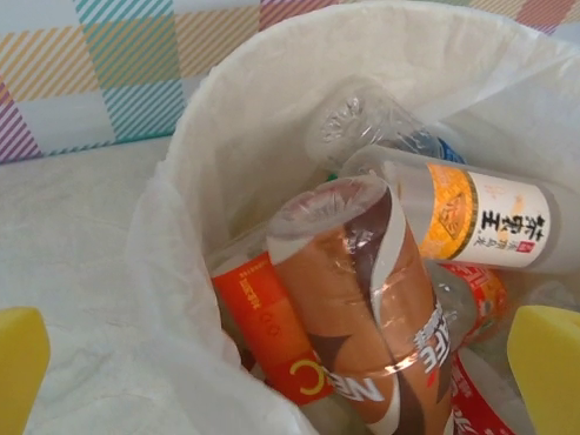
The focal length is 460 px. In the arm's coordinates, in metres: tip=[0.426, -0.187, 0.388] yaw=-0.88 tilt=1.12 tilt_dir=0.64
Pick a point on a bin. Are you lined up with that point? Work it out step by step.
Bin: at (538, 107)
Going straight down, the gripper lands at: (255, 393)
Gap right in the picture ≈ 0.166 m
Gap up in the picture ≈ 0.160 m
Picture right, in the arm's axes = (cos(yaw), sin(yaw)) = (cos(-0.88), sin(-0.88)) = (0.637, -0.771)
Picture up, in the arm's axes = (-sin(yaw), cos(yaw)) = (0.771, 0.637)
Move = gap right * picture right + gap up * picture up = 0.166 * (0.637, -0.771) + 0.160 * (0.771, 0.637) = (0.229, -0.026) m
Target = tip + move = (0.426, -0.187) + (0.229, -0.026) = (0.655, -0.213) m
Distance to move = sqrt(0.229^2 + (-0.026)^2) = 0.230 m
Lined up (within 0.02 m)? 0.230 >= 0.02, so no
